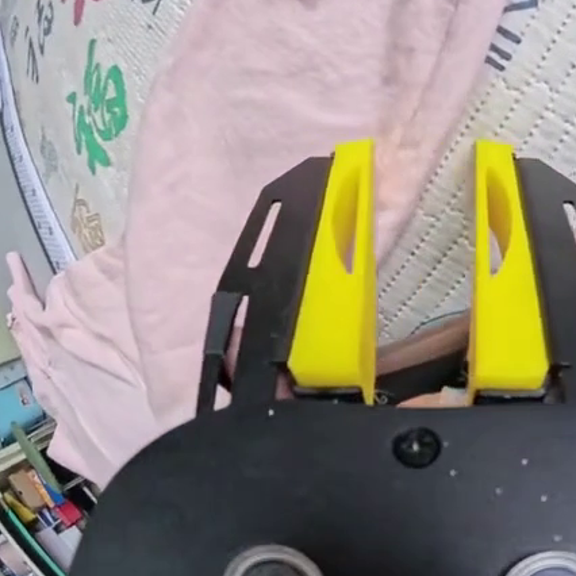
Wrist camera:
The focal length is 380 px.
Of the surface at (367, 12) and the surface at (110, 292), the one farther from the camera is the surface at (110, 292).
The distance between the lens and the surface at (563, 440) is five centimetres.
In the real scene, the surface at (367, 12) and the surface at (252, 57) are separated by nine centimetres, point to point.
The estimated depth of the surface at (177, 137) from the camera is thirty centimetres.
